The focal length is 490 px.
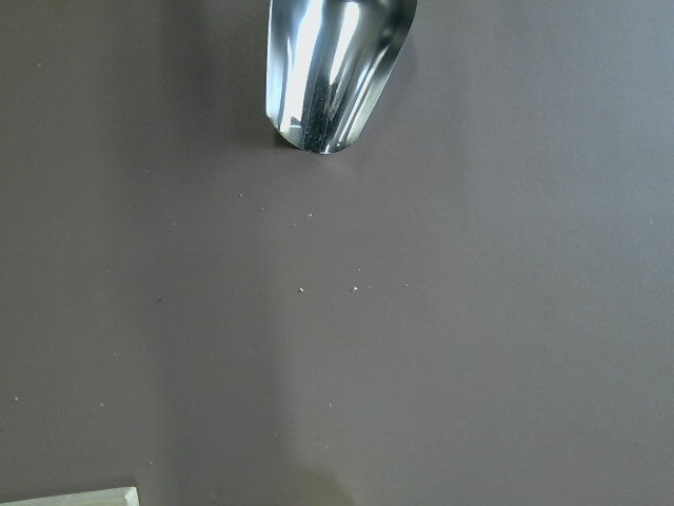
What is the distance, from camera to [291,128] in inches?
13.52

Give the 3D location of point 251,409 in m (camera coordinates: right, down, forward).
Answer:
(-0.065, 0.117, 0.361)

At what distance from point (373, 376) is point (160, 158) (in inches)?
8.90

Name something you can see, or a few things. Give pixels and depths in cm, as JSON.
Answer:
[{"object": "metal scoop", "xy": [332, 69], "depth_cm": 33.6}]

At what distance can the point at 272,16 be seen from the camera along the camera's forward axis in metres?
0.33

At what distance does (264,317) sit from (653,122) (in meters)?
0.32

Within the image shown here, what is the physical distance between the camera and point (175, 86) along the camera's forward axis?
363 millimetres

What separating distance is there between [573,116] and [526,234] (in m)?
0.09

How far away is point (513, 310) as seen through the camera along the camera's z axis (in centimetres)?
35.6

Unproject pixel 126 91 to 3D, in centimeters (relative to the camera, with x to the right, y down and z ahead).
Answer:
(-15.8, -12.0, 36.4)

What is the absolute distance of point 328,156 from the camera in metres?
0.36

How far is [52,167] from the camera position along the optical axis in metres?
0.36

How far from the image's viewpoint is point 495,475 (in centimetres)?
35.6

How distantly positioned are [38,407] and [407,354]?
279 millimetres

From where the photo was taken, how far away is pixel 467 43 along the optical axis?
357mm
